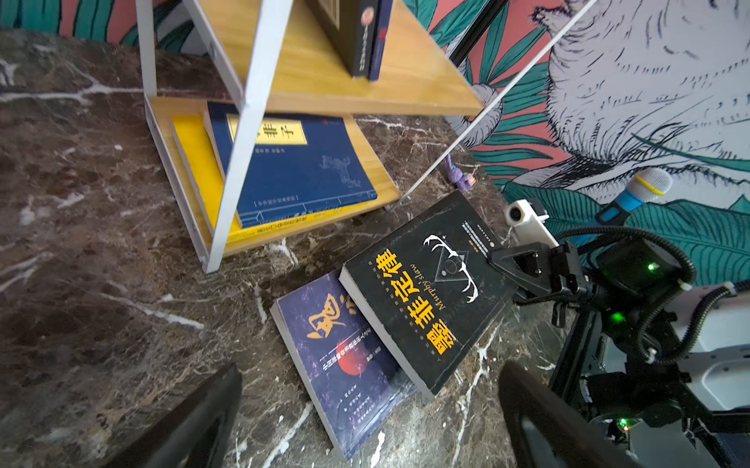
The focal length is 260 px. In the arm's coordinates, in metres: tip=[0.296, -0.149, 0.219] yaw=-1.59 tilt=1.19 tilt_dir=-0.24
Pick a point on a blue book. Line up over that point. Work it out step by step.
Blue book: at (306, 172)
Going straight down, the gripper lands at: (260, 418)
Offset right in the image: about -0.015 m (measured in the arm's xy plane; from this camera angle, the point appears right of the landing spot)
Offset up in the image: about 0.228 m
Image right, in the arm's axes = (cos(yaw), sin(yaw)) = (cos(-1.59), sin(-1.59)) = (-0.019, -1.000)
Image up, in the arm's axes = (-sin(yaw), cos(yaw)) = (1.000, -0.019)
Move = offset right * image right + offset up * image up = -0.015 * (-0.019, -1.000) + 0.228 * (1.000, -0.019) = (0.228, 0.011) m
Goal = tip + move = (0.296, -0.149) + (0.228, 0.011) = (0.524, -0.138) m
Distance to move = sqrt(0.228^2 + 0.011^2) = 0.228 m
Lined up to begin with (within 0.02 m)? 0.228 >= 0.02, so no
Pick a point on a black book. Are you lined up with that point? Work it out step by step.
Black book: at (345, 16)
Going straight down, the gripper lands at: (260, 418)
Offset right in the image: about -0.038 m (measured in the arm's xy plane; from this camera angle, the point appears right of the landing spot)
Offset up in the image: about 0.177 m
Image right, in the arm's axes = (cos(yaw), sin(yaw)) = (cos(-1.59), sin(-1.59)) = (-0.019, -1.000)
Image up, in the arm's axes = (-sin(yaw), cos(yaw)) = (1.000, -0.019)
Move = offset right * image right + offset up * image up = -0.038 * (-0.019, -1.000) + 0.177 * (1.000, -0.019) = (0.178, 0.035) m
Goal = tip + move = (0.296, -0.149) + (0.178, 0.035) = (0.474, -0.114) m
Distance to move = sqrt(0.178^2 + 0.035^2) = 0.181 m
Lined up (within 0.02 m)? 0.181 >= 0.02, so no
